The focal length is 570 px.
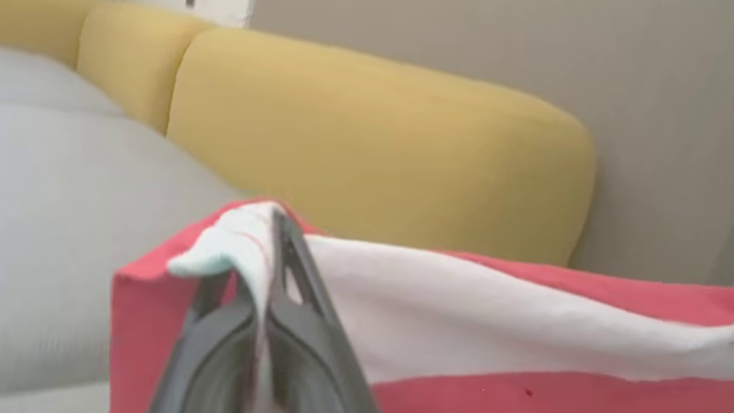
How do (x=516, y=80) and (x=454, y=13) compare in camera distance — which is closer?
(x=516, y=80)

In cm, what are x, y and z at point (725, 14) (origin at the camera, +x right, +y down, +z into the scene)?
(50.9, -27.6, 88.7)

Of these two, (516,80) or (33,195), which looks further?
(516,80)

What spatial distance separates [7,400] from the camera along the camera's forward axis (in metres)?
0.400

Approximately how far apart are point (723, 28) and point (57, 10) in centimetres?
249.2

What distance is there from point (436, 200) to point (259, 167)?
0.497 metres

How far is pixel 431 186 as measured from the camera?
873mm

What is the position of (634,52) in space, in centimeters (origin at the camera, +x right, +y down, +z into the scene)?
(42.3, -24.8, 97.8)

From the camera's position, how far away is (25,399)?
0.408m

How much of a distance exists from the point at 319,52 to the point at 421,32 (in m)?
0.250

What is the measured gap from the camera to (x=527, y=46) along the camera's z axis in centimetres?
111.6

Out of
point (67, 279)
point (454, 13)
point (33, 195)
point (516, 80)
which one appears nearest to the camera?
point (67, 279)

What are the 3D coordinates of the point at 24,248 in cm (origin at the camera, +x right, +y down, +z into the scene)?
(-43.6, 5.6, 65.9)

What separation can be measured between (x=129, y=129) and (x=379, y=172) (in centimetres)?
75.9

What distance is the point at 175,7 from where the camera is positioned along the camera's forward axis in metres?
2.385

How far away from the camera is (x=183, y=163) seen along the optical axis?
1.220 meters

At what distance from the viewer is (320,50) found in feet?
4.086

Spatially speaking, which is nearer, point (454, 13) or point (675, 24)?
point (675, 24)

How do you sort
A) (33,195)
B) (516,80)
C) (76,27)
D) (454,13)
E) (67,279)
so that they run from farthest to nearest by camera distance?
(76,27) → (454,13) → (516,80) → (33,195) → (67,279)

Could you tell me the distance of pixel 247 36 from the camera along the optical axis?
55.83 inches

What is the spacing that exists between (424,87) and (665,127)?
0.363m

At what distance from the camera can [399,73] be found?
1.027 meters

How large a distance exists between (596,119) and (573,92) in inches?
2.58
